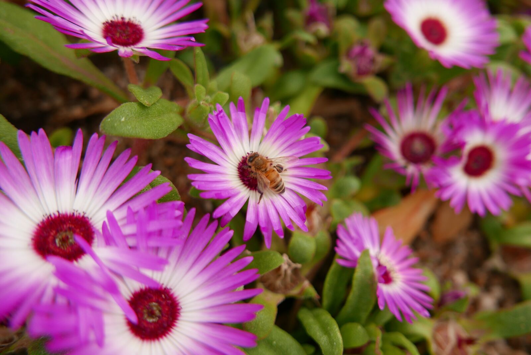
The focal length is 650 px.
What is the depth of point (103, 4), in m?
0.167
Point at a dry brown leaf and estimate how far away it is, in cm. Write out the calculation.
Location: (408, 215)
Opposite edges: (380, 231), (436, 197)
Size in pixels = sqrt((436 - 380)**2 + (231 - 197)**2) = 66 px
Real size ~ 2.2 cm
Depth = focal length * real size / size in pixels = 650 * 2.2 / 66 = 21.7 cm
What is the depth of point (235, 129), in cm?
15.9
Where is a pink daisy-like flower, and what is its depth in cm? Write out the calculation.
Location: (246, 174)
Opposite edges: (209, 122), (322, 205)
Size in pixels = sqrt((322 - 209)**2 + (205 - 122)**2) = 140 px
Real size ~ 3.4 cm
Depth = focal length * real size / size in pixels = 650 * 3.4 / 140 = 15.8 cm
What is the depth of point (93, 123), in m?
0.204
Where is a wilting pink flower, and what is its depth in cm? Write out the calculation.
Location: (385, 266)
Opposite edges: (345, 219), (428, 316)
Size in pixels = sqrt((428 - 345)**2 + (316 - 219)**2) = 128 px
Real size ~ 3.5 cm
Depth = focal length * real size / size in pixels = 650 * 3.5 / 128 = 17.8 cm
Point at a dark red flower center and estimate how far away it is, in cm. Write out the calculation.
Location: (62, 235)
Opposite edges: (32, 243), (92, 227)
Size in pixels = sqrt((92 - 32)**2 + (243 - 227)**2) = 62 px
Real size ~ 1.4 cm
Depth = focal length * real size / size in pixels = 650 * 1.4 / 62 = 14.7 cm
